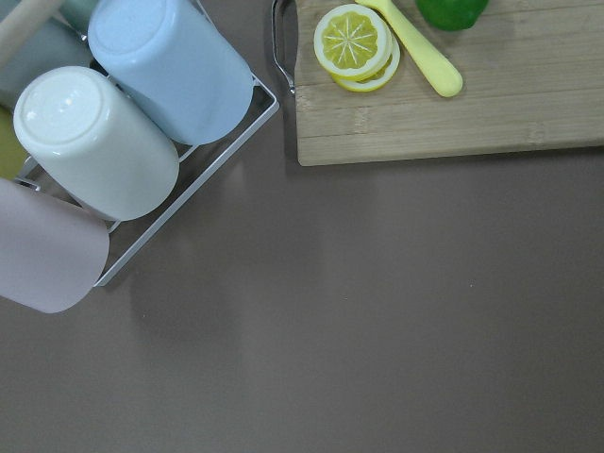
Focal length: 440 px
Ranking the surface at <94, 202> and the surface at <31, 319> by depth, the farther comes out as the surface at <31, 319>.
The cup rack at <216, 159> lies at roughly 38.1 centimetres from the camera.
The picture puts the surface at <528, 262> at a depth of 34.8 centimetres.
The camera depth at the surface at <492, 74> is 35.3 centimetres.
In camera coordinates, the surface at <308, 414> has a depth of 36.0 centimetres.
